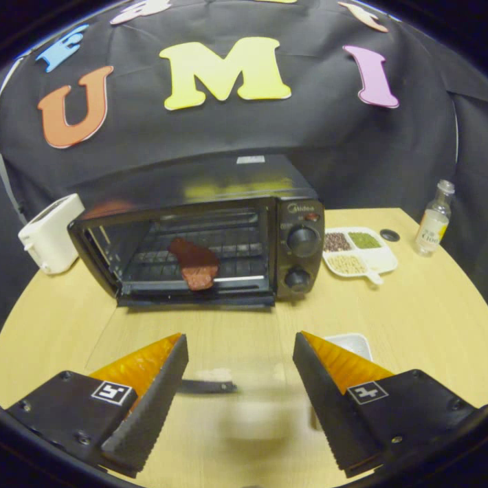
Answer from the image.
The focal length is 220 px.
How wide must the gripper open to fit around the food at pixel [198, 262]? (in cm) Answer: 5.9 centimetres wide.
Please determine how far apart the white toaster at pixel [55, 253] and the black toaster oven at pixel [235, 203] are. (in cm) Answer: That's roughly 51.6 centimetres.
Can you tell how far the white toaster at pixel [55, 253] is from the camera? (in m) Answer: About 0.415 metres.
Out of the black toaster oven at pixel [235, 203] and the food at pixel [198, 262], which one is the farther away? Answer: The food is the more distant one.
